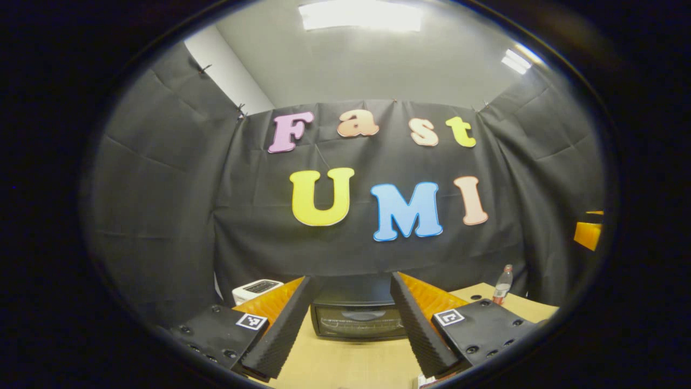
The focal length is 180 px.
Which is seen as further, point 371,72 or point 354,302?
point 371,72

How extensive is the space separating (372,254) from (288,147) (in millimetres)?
897

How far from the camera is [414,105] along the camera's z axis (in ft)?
3.786

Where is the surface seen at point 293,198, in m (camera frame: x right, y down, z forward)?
(-0.288, 0.004, 0.914)

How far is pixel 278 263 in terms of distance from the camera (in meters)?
0.811

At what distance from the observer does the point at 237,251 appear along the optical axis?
815 millimetres

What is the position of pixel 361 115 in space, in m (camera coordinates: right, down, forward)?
(0.112, -0.675, 1.121)

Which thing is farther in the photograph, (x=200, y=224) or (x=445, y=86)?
(x=445, y=86)

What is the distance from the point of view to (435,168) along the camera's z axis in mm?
925

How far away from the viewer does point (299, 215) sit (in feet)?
2.884

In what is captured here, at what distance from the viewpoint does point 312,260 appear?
0.816 meters

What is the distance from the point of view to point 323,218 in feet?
2.856

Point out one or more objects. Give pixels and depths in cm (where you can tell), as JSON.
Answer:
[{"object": "pale wooden table", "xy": [345, 367]}, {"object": "white toaster", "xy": [255, 288], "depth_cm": 54.4}, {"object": "electric oven", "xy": [358, 316], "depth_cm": 38.0}]

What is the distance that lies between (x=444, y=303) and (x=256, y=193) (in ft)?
3.457

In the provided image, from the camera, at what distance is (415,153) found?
96.6cm

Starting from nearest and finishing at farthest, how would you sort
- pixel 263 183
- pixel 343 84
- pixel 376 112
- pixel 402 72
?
pixel 263 183 → pixel 376 112 → pixel 402 72 → pixel 343 84

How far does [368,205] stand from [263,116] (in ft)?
3.901

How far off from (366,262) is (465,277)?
57.0cm
